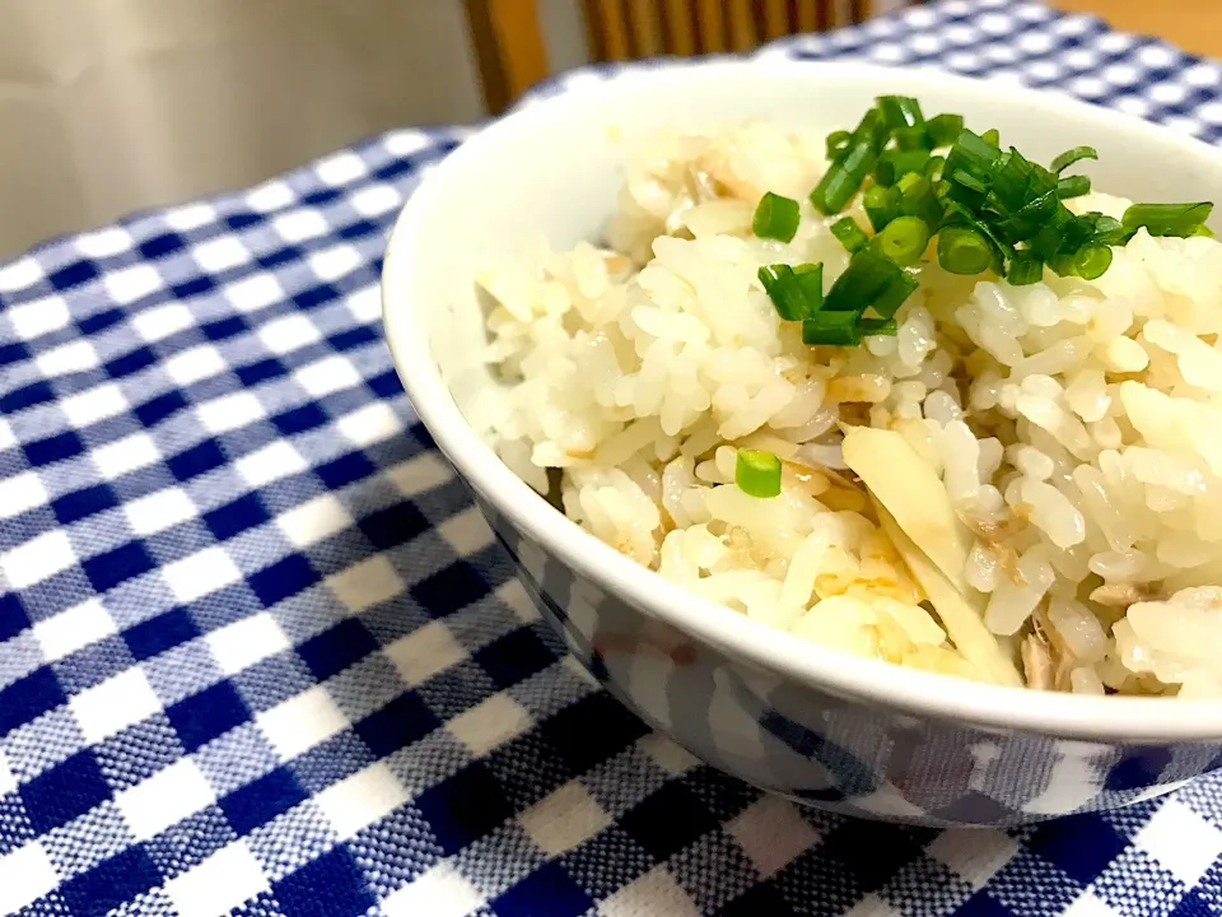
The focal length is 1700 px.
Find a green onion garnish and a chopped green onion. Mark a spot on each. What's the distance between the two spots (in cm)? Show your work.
Green onion garnish: pixel (952, 210), depth ≈ 18.4 cm
Chopped green onion: pixel (850, 167), depth ≈ 19.9 cm
Difference across the image ≈ 1.1 cm
Depth difference = 19.9 − 18.4 = 1.5 cm
Total distance = √(difference across the image² + depth difference²) = √(1.1² + 1.5²) = 1.9 cm
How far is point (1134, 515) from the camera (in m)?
0.17
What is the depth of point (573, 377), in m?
0.19
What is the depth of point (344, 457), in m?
0.23
